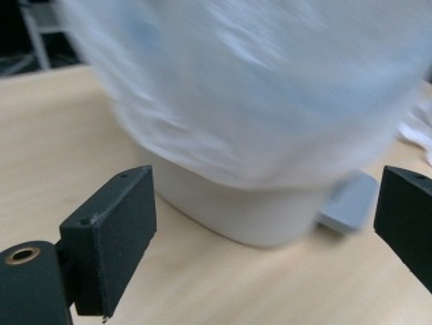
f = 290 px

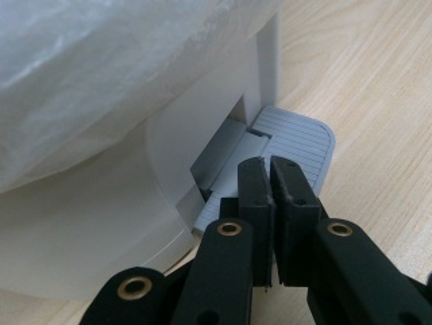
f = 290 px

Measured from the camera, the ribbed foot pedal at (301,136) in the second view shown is 0.127 metres away.
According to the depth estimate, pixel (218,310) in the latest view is 0.045 metres from the camera.
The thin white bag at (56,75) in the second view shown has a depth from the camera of 0.035 metres.
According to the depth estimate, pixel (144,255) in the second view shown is 0.091 metres from the camera.
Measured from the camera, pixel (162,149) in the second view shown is 0.078 metres away.
